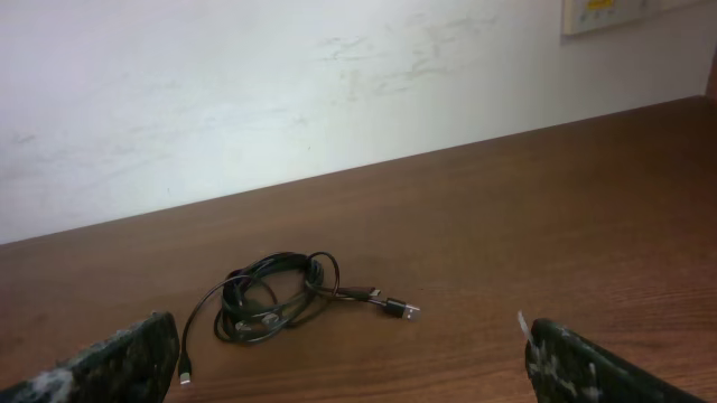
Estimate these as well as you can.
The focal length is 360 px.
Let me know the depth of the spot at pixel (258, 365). 12.2 inches.
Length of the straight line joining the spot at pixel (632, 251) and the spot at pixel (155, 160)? 26.7 inches.
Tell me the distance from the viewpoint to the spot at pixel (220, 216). 23.1 inches.
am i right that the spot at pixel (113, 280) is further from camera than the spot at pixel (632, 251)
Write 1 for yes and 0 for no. 1
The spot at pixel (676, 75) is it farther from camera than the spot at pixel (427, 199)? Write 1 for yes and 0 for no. 1
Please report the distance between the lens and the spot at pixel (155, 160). 24.6 inches.
